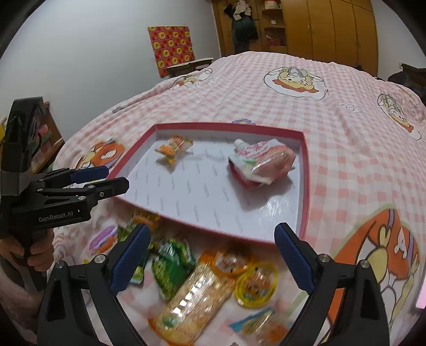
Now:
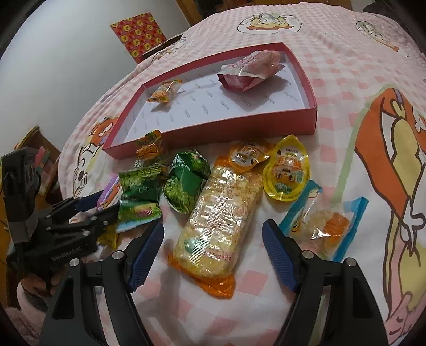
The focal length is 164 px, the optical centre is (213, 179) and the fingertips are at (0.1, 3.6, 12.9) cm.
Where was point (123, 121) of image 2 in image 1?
[127, 160]
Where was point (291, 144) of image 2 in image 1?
[268, 267]
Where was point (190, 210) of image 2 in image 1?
[172, 295]
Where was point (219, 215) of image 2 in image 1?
[194, 306]
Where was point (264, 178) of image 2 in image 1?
[237, 285]
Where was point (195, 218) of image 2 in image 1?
[174, 303]
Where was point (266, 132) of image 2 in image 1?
[252, 246]
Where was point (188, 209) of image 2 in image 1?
[171, 295]
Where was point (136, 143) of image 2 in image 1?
[135, 207]
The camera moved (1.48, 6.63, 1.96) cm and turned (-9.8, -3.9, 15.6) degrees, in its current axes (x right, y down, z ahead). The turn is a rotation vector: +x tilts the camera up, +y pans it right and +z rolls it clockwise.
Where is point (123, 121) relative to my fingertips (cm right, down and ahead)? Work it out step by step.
Same point in image 1: (127, 160)
Lens distortion: too large to triangulate
Depth by eye ~ 24.6 cm
Right of the camera ~ -16.0 cm
Down from the camera ~ -10.2 cm
Offset = (right, down, depth) - fingertips = (-16.0, -10.2, 24.6) - (0.1, 3.6, 12.9) = (-16.1, -13.8, 11.7) cm
If I closed now, would that point be between the fingertips? no
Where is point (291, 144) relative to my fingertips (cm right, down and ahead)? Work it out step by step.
Same point in image 1: (268, 267)
Lens distortion: too large to triangulate
Depth by eye ~ 11.4 cm
Right of the camera ~ 6.0 cm
Down from the camera ~ -2.7 cm
Offset = (right, down, depth) - fingertips = (6.0, -2.7, 11.4) - (0.1, 3.6, 12.9) = (5.9, -6.3, -1.5) cm
If I closed now, would that point be between the fingertips? no
